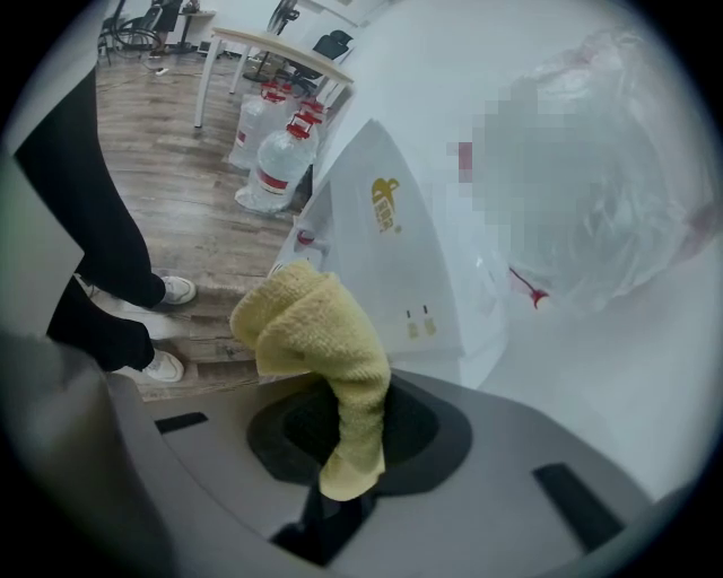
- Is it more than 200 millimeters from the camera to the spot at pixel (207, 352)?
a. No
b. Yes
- b. Yes
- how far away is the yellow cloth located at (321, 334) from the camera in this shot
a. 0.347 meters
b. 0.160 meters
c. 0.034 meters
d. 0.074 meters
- d. 0.074 meters
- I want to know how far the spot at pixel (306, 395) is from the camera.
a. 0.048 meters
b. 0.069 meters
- b. 0.069 meters
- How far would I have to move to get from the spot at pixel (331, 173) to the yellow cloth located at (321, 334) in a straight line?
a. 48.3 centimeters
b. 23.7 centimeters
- b. 23.7 centimeters
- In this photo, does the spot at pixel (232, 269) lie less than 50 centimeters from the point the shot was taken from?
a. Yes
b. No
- b. No
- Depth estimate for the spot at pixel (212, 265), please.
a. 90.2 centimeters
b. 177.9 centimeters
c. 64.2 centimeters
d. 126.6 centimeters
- c. 64.2 centimeters
